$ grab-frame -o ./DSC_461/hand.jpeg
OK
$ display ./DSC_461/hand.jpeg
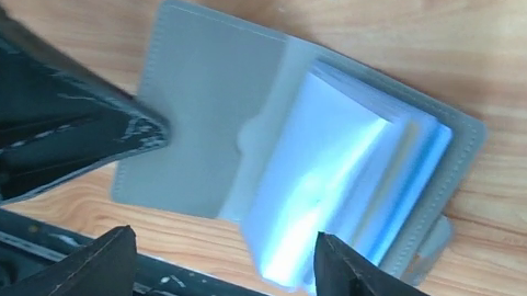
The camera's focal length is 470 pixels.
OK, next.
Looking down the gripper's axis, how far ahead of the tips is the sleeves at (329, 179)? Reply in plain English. Close to 46 mm.
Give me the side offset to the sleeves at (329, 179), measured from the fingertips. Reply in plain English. My estimate is 43 mm right.
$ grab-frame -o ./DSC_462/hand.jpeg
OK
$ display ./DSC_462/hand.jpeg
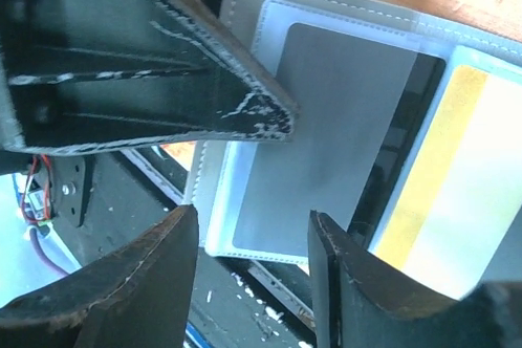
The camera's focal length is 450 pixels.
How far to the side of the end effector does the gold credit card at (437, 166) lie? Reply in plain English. Around 61 mm right.
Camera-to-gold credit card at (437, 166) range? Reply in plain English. Depth: 147 mm.
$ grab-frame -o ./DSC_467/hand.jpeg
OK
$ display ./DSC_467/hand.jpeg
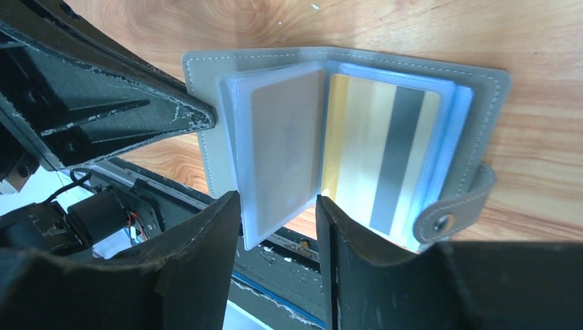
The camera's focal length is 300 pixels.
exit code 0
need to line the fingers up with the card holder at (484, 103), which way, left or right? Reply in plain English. I'm going with right.
